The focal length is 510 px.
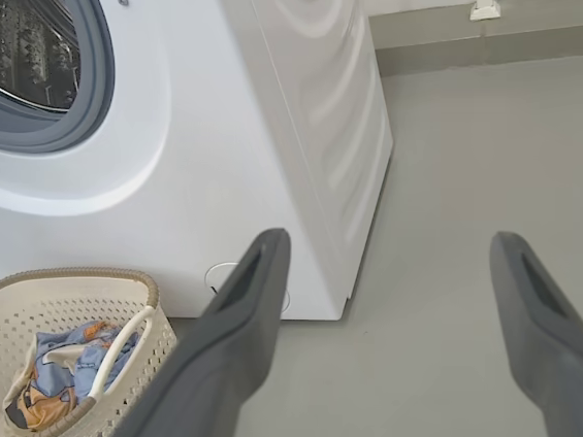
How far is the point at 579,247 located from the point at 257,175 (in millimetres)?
437

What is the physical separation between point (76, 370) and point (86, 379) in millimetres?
17

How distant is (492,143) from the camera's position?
2.847 feet

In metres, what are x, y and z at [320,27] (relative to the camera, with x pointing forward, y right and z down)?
(0.594, 0.034, -0.228)

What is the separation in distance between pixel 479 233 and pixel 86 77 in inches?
20.99

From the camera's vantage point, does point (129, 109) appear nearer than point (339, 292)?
Yes

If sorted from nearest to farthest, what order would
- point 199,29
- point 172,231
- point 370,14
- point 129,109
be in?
point 199,29
point 129,109
point 172,231
point 370,14

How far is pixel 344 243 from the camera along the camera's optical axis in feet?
2.203

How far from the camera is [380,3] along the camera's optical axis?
125.5cm

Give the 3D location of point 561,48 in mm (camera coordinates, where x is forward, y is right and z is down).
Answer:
(1018, 592, -370)

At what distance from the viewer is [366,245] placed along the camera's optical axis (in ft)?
2.526

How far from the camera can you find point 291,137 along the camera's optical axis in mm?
522

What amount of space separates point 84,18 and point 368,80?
1.440ft

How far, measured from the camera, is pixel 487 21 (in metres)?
1.103

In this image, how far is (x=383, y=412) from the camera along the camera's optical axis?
1.856 feet

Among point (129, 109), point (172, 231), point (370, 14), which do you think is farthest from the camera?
point (370, 14)

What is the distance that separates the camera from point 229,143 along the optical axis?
0.503 m

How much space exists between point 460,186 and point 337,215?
27.0 centimetres

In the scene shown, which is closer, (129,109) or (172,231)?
(129,109)

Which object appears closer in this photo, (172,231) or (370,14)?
(172,231)

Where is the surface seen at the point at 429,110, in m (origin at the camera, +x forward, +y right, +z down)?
(1.016, 0.285, -0.221)

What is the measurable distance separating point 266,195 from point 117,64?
7.49 inches

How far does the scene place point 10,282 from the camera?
0.737 m
